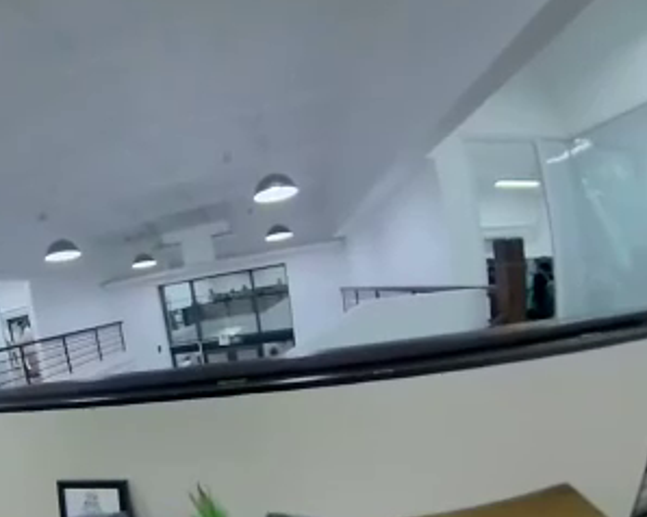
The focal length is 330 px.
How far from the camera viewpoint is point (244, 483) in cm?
44.0

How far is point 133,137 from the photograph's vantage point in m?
3.535

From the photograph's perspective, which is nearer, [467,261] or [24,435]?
[24,435]

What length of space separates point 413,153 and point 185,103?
92.89 inches

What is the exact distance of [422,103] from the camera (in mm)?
2748

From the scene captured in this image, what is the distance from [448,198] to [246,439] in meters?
3.287

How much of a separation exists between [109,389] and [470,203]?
11.350 feet

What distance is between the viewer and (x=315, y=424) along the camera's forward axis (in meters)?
0.470

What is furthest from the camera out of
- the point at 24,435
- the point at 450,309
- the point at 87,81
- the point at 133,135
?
the point at 133,135

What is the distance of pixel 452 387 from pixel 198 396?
40.2cm

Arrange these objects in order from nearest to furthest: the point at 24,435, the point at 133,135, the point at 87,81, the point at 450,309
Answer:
the point at 24,435, the point at 450,309, the point at 87,81, the point at 133,135

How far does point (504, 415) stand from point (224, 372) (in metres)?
0.478

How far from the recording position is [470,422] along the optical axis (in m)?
0.503

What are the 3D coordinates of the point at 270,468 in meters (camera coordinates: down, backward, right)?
(0.327, -0.450, -0.066)

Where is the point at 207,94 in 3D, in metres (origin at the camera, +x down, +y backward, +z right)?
(-1.823, -3.414, -1.115)

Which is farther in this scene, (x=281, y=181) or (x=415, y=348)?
(x=281, y=181)

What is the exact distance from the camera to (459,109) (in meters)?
2.434

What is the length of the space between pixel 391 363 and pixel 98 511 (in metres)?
0.583

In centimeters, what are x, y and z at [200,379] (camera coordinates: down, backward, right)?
(19.8, -49.5, -19.8)

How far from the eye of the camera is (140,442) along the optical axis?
425 mm

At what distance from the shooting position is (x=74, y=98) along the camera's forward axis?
8.620 ft

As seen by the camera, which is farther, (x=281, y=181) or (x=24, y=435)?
(x=281, y=181)

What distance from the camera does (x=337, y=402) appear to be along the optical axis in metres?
0.479
